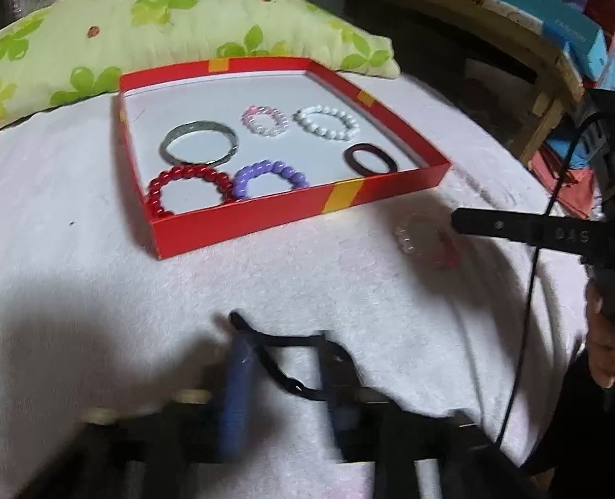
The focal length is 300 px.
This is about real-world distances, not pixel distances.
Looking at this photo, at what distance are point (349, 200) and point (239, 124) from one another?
13.3 cm

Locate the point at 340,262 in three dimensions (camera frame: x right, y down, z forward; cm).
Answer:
(2.1, 0.8, 18.9)

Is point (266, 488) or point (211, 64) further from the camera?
point (211, 64)

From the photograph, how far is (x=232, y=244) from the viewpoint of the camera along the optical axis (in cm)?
17.8

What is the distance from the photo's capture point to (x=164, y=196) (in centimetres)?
18.6

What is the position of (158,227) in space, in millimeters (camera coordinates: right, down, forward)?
(-75, -12, 140)

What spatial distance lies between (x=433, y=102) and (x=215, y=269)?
0.544 meters

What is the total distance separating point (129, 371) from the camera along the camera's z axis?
0.119 meters

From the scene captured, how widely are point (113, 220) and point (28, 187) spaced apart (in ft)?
0.353

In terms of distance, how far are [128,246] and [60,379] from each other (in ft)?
0.298

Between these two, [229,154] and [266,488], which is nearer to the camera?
[266,488]

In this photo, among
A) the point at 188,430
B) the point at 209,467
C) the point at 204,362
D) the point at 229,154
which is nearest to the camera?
the point at 188,430

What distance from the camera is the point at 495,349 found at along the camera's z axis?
0.178m

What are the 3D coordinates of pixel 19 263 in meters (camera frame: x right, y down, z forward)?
(-0.186, 0.006, 0.130)

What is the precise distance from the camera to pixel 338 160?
255mm

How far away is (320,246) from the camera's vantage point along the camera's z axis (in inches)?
7.59

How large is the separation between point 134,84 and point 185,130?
13.7cm

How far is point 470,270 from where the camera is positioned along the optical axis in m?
0.217

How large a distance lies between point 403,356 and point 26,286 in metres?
0.232

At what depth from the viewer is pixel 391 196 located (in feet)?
0.804

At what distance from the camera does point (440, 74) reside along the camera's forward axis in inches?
31.63

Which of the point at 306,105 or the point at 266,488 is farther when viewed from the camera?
the point at 306,105

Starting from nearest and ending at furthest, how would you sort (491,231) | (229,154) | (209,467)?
(209,467), (491,231), (229,154)
